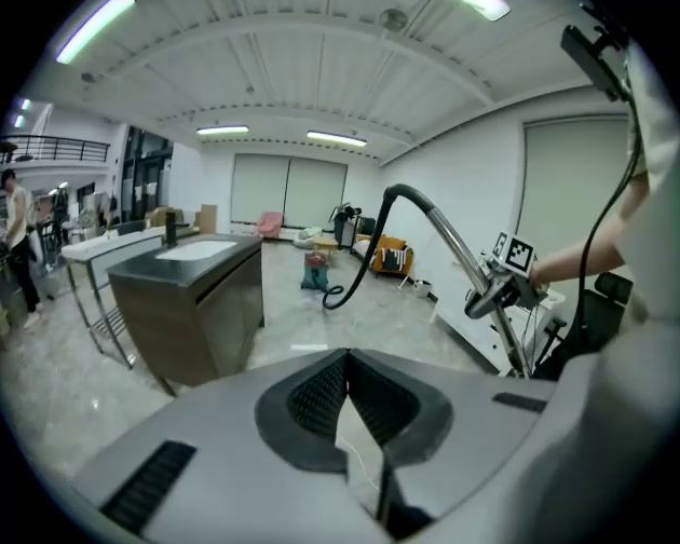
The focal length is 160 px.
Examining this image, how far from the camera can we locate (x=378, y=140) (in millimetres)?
3182

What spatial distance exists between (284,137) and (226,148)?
193.6 cm

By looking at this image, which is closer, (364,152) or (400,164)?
(400,164)

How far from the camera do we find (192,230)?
3.654 m

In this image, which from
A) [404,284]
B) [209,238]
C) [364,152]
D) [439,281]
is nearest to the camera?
[209,238]

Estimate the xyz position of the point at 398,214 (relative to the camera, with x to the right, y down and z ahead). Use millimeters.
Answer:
(1330, -1312, 3461)

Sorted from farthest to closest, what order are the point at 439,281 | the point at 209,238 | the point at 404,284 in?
the point at 404,284, the point at 439,281, the point at 209,238

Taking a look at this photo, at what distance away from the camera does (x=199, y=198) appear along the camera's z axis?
3939 millimetres

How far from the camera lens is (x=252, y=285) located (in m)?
0.966

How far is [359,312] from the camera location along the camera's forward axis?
5.795 ft

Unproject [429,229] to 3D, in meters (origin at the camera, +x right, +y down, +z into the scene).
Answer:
(1.489, -0.716, 2.485)

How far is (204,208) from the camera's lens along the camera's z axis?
393.7 cm

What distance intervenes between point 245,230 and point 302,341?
4.432 m

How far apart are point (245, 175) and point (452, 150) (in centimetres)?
527.5

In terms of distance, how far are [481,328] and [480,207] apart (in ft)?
4.676

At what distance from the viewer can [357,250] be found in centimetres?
393.0

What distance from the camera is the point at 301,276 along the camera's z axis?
2.491 metres

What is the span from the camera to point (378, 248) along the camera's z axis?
279.8 centimetres

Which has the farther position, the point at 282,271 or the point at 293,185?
the point at 293,185

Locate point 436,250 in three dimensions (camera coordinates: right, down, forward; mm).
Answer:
(1500, -328, 2308)

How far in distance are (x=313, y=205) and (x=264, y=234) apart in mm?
1732

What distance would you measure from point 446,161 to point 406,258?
5.838 feet

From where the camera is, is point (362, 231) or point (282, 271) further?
point (362, 231)
